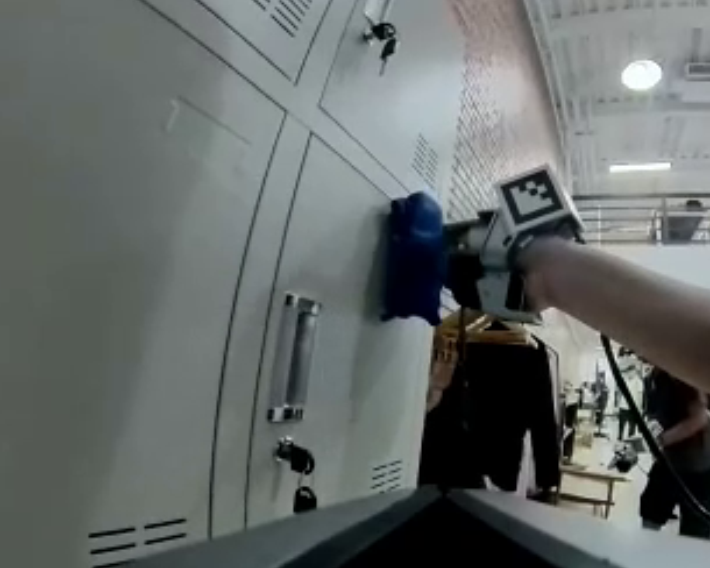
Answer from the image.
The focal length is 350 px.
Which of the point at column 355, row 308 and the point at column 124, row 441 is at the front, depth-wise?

The point at column 124, row 441 is in front.

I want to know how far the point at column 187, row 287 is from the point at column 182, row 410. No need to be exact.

Somewhere around 8 cm.

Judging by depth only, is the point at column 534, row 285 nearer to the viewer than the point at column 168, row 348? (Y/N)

N

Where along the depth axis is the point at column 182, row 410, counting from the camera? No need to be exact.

22 cm, roughly.

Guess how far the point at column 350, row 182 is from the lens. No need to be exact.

It's about 37 cm away.

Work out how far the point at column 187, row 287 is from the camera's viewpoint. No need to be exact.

It's roughly 23 cm from the lens.

